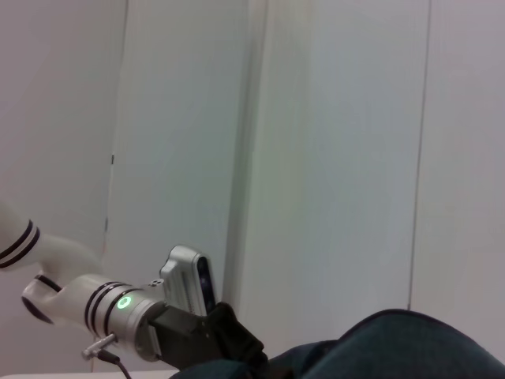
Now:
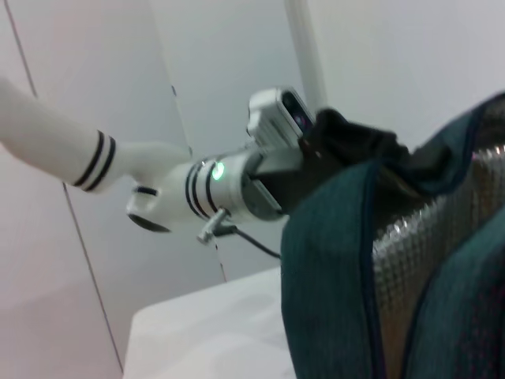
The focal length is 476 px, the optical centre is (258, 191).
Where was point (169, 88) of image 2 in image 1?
[108, 155]
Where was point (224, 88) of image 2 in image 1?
[157, 174]
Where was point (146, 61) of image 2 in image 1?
[93, 126]
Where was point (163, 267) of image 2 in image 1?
[31, 326]
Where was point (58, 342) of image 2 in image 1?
out of view
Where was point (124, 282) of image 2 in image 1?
out of view
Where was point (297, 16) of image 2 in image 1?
[241, 138]
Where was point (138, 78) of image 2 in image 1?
[79, 138]
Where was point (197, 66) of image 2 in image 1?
[139, 147]
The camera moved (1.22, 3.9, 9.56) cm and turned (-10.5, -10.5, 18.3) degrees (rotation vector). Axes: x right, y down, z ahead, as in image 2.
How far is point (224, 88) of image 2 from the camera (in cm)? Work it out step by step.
In image 1: (157, 174)
Lens distortion: small
With the camera's turn undone = (157, 174) rotated by (10.5, 10.5, -18.3) degrees = (229, 107)
Parallax in y = 107 - 88 = 19 px
Pixels from centre = 107 - 191 = -84 px
Depth = (focal length * move down - pixels from centre * move ahead) / parallax = (476 * 3.9 - (-84) * 9.56) / 19 = (1856.4 - (-803.04)) / 19 = 2659.44 / 19 = 140.0 cm
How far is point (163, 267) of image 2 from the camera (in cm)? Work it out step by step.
In image 1: (31, 326)
Lens distortion: small
With the camera's turn undone = (31, 326) rotated by (10.5, 10.5, -18.3) degrees = (171, 276)
Parallax in y = 276 - 267 = 9 px, too small to triangulate
Depth by eye: about 155.5 cm
